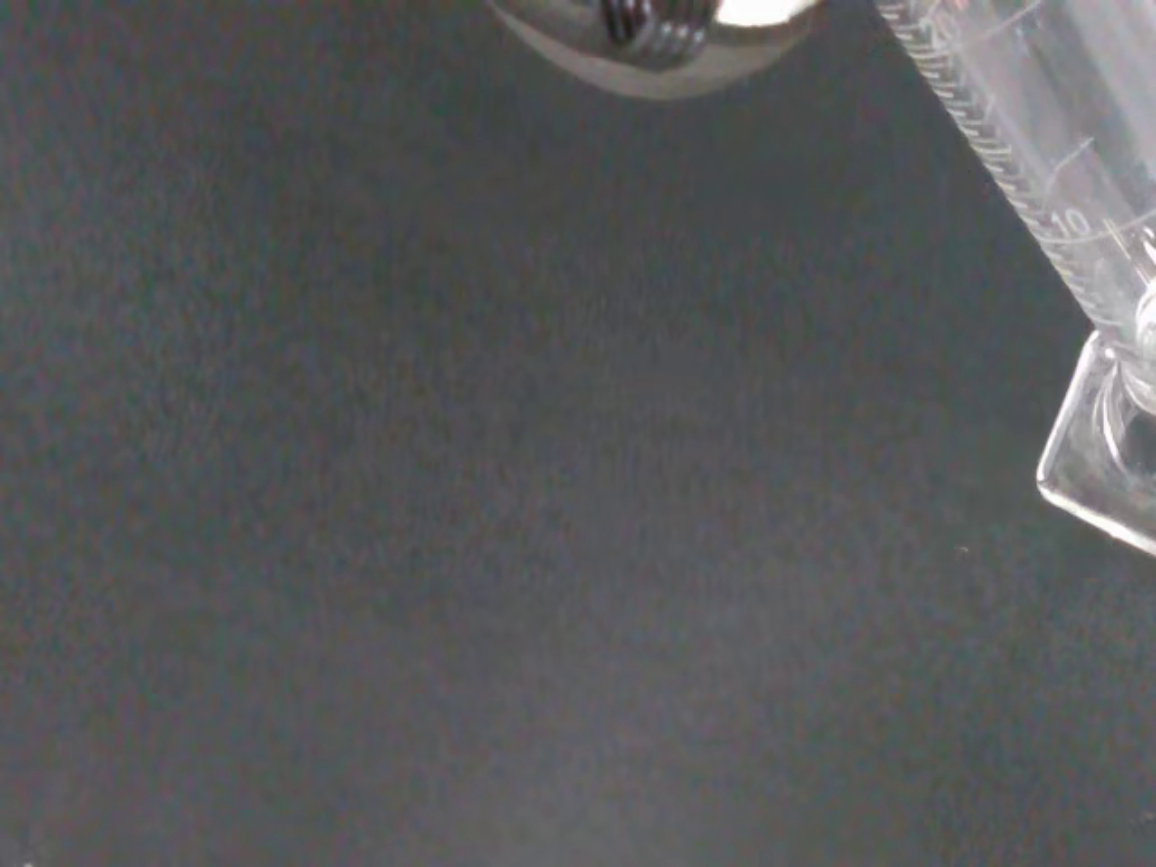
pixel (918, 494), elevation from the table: 0.0 in
